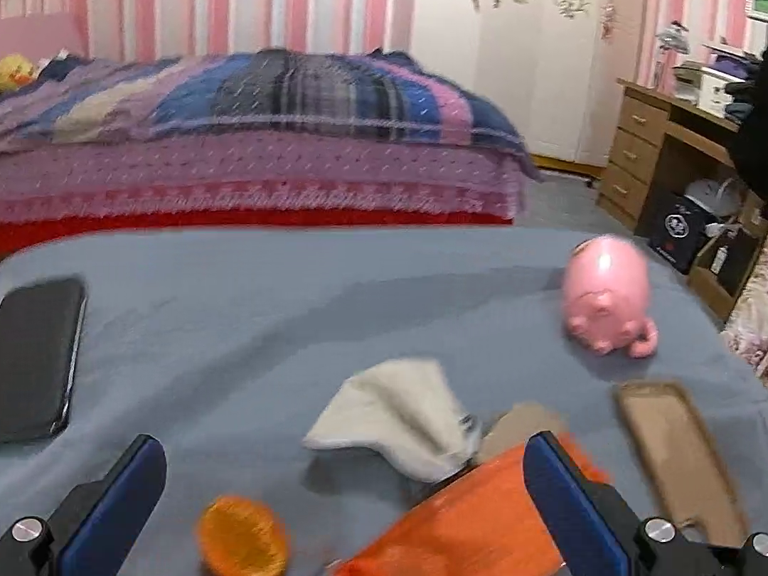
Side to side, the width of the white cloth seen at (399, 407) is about 8.2 centimetres.
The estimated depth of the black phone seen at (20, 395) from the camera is 21.8 centimetres.
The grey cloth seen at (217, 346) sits 27.4 centimetres from the camera.
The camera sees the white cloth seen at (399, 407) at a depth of 23.4 centimetres.
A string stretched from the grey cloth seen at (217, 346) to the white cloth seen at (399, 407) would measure 12.1 centimetres.
